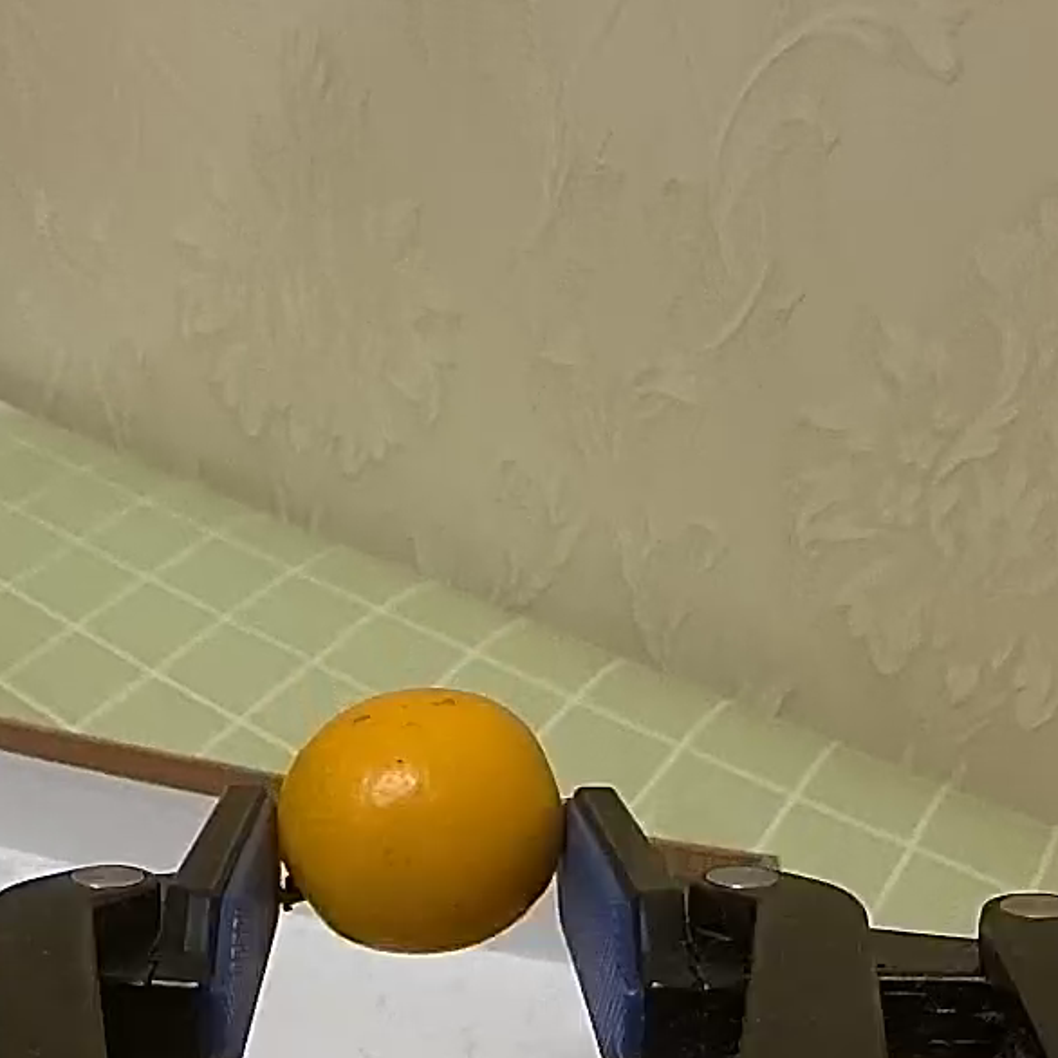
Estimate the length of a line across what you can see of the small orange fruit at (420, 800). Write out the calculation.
True size ~ 2.7 cm
Opposite edges: (420, 690), (420, 952)
Apparent size = 952 - 690 = 262 px
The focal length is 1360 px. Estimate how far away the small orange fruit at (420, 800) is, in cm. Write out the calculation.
Depth = focal length * true size / apparent size = 1360 * 2.7 / 262 = 14.0 cm
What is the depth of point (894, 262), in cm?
36.4
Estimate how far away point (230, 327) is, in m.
0.530
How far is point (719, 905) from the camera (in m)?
0.099
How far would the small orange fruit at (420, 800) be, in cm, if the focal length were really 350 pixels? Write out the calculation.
Depth = focal length * true size / apparent size = 350 * 2.7 / 262 = 3.6 cm
